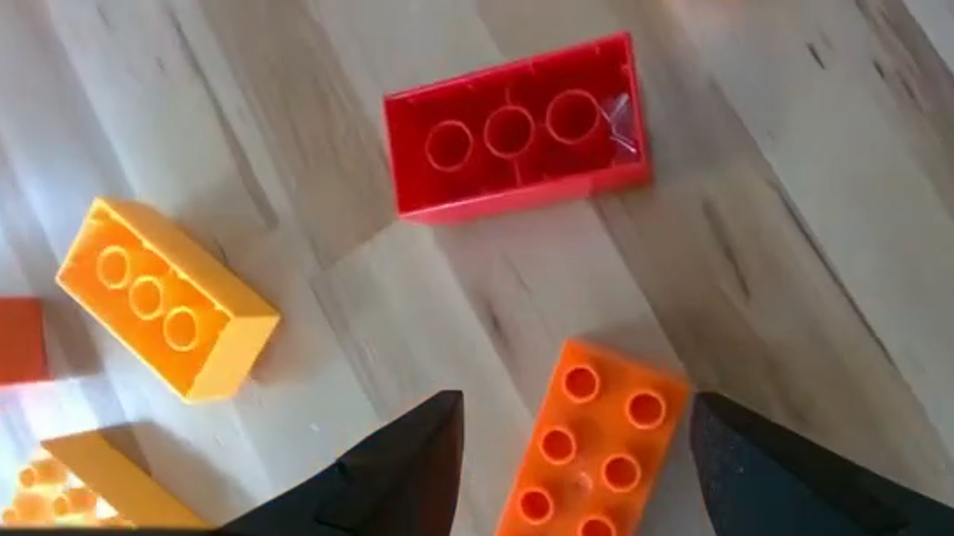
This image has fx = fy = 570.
* **the yellow block at (164, 294) real width (millimeters):** 37
* **the yellow block at (164, 294) length (millimeters):** 68
* **camera depth of the orange eight-stud block at (584, 475) (millimeters):** 135
* **the yellow block at (164, 294) or the red block at (517, 129) in front:** red block
